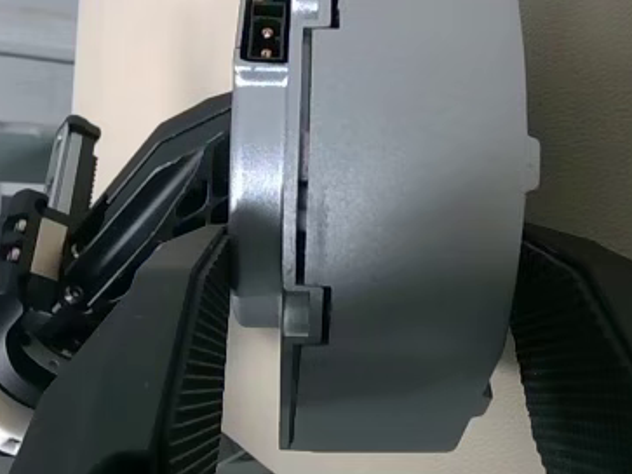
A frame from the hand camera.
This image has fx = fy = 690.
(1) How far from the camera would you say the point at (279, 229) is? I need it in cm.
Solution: Approximately 9.2 cm.
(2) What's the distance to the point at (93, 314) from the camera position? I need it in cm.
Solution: Approximately 16.8 cm.
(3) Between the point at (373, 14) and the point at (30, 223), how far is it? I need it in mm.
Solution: Approximately 123 mm.
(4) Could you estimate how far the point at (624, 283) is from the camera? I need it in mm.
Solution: Approximately 76 mm.
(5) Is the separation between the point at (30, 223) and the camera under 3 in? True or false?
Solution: False.
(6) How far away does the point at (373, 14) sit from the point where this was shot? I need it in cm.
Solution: Approximately 8.5 cm.
